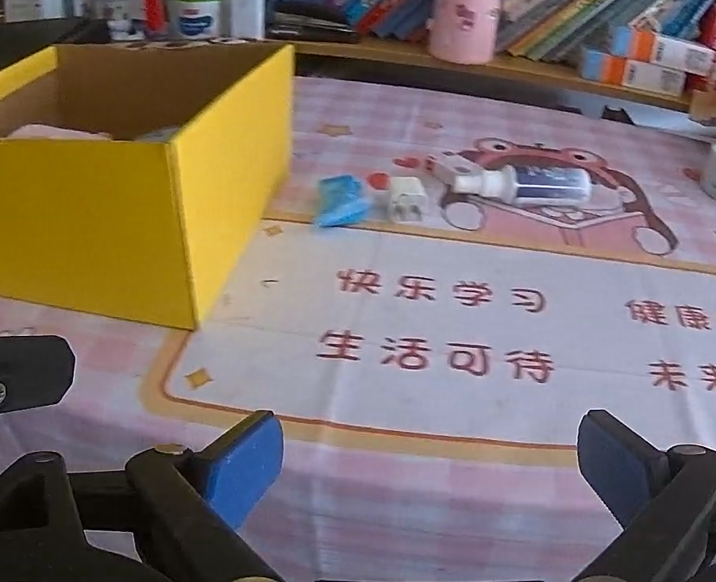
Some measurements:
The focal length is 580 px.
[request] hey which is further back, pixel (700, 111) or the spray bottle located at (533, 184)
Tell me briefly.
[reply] Pixel (700, 111) is the farther one.
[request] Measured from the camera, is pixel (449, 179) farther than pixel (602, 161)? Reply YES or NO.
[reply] NO
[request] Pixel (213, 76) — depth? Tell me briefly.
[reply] The depth is 18.0 inches.
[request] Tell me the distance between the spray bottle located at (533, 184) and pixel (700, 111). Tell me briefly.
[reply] roughly 15.0 inches
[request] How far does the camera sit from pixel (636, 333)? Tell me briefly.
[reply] 14.0 inches.
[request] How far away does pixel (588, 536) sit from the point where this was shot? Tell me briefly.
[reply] It's about 10.1 inches away.
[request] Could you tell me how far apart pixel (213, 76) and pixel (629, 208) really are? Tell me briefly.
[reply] I get 15.0 inches.
